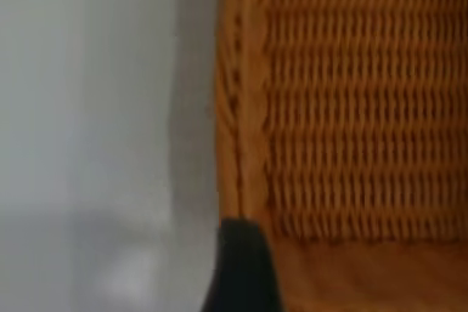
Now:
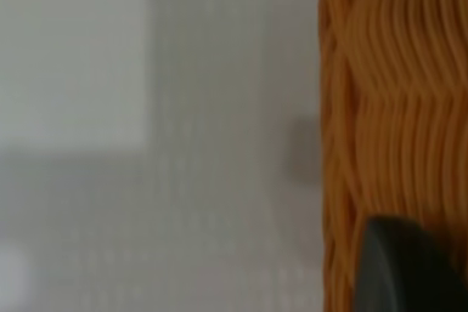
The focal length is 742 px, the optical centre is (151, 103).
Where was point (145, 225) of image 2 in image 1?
[27, 18]
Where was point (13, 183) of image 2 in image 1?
out of view
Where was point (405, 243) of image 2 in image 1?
on the gripper
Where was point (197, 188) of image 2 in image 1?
out of view
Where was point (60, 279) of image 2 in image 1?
out of view
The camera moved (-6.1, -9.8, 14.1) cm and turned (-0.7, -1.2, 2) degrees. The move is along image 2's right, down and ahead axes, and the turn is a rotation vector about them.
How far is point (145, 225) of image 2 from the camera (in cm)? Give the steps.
Same point in image 1: (27, 18)
Lens distortion: small
Corrected for the turn = (27, 18) rotated by (0.7, 1.2, -2) degrees = (40, 13)
Shift in y = 13 − 225 = -212 px
Pixels from centre = 13 − 103 = -90 px
Depth = (focal length × move down − pixels from centre × move ahead) / shift = (742 × (-9.8) − (-90) × 14.1) / (-212) = (-7271.6 − (-1269)) / (-212) = -6002.6 / (-212) = 28.3 cm
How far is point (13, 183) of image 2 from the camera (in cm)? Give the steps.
Same point in image 1: out of view, so can't triangulate
Depth by eye ≈ 28.5 cm
